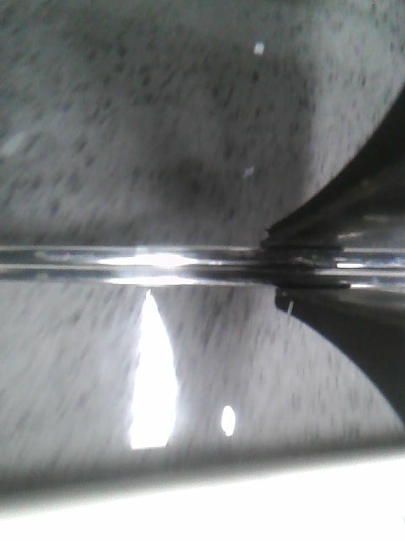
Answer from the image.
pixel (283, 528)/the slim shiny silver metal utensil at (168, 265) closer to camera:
slim shiny silver metal utensil at (168, 265)
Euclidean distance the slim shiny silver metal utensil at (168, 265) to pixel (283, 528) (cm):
10.4
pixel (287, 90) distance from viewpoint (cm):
13.7
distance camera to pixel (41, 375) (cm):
12.0
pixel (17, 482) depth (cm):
11.9
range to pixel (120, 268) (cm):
11.9
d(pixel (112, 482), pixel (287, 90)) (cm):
13.6
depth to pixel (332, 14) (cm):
14.1
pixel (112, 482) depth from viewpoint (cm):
12.8
